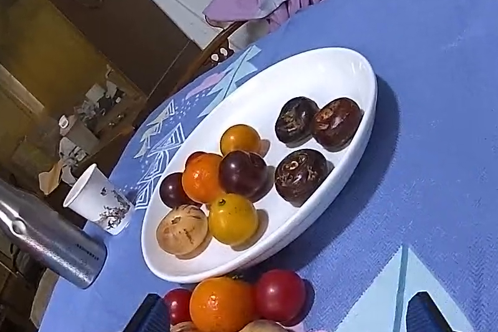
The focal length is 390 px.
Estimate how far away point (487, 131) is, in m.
0.220
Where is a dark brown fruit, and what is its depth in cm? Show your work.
Pixel: (299, 174)
Endpoints: (279, 194), (320, 153)
Apparent size = √((320 − 279)² + (194 − 153)²) = 58 px
Physical size ≈ 4.1 cm
Depth = focal length × physical size / apparent size = 390 × 4.1 / 58 = 27.6 cm
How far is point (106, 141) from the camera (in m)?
1.270
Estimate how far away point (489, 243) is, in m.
0.179
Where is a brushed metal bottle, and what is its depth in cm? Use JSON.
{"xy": [29, 222], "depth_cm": 39.7}
